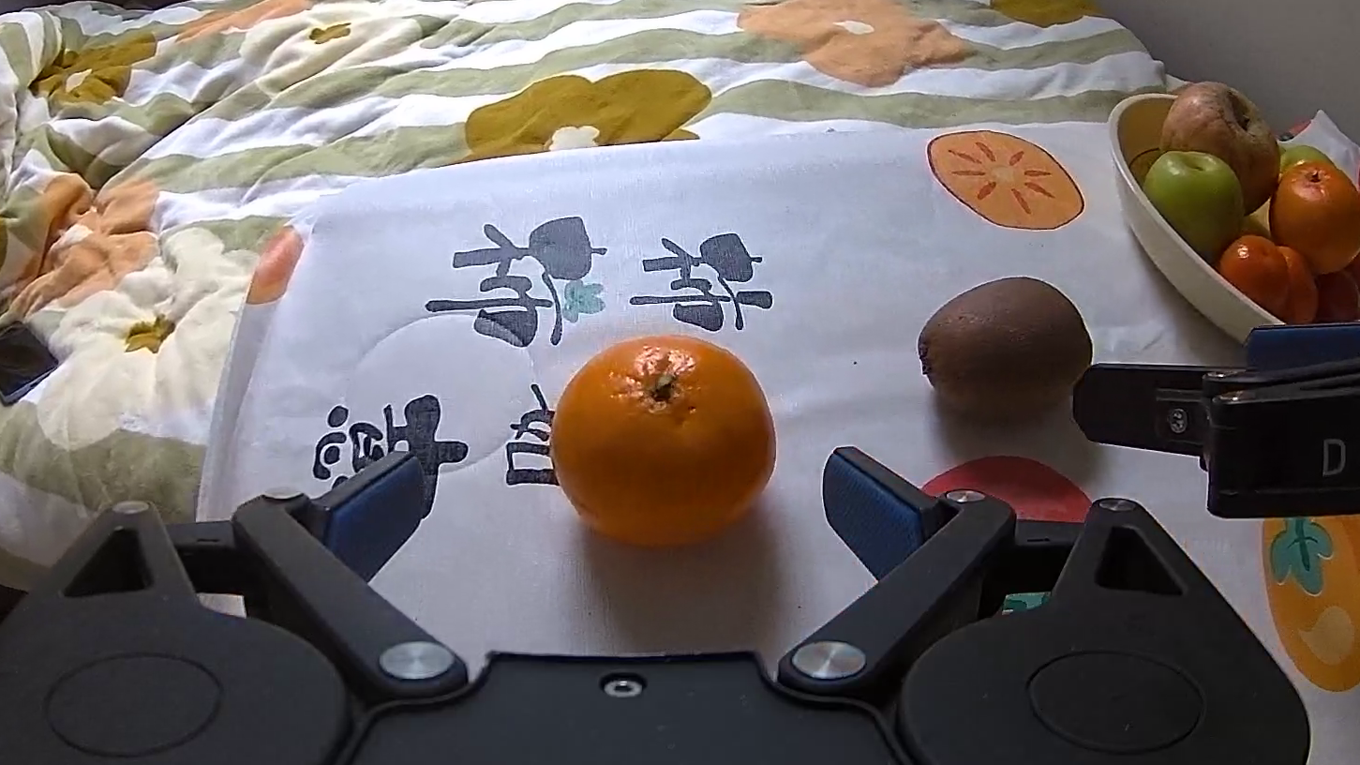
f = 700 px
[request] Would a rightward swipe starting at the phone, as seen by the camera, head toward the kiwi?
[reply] yes
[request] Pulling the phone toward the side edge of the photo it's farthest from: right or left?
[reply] right
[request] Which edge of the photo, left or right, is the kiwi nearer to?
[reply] right
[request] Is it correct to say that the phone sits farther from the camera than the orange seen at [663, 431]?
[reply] yes
